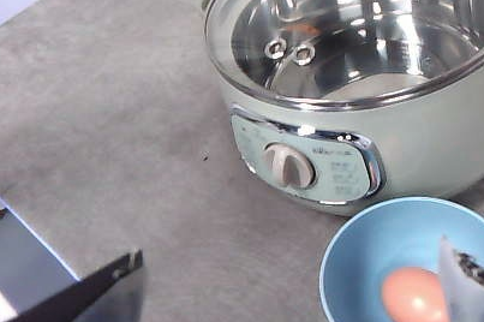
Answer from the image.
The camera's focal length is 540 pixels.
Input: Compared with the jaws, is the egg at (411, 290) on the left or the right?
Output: My answer: right.
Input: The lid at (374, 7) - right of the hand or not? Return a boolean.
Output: True
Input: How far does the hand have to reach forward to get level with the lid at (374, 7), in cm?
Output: 37.5cm in the pointing direction.
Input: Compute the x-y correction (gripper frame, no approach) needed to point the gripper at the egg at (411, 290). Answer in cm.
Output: It's 7.5cm to the right and 13.5cm down in the gripper's frame.
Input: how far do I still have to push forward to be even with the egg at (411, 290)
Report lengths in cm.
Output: Approximately 18.3cm.
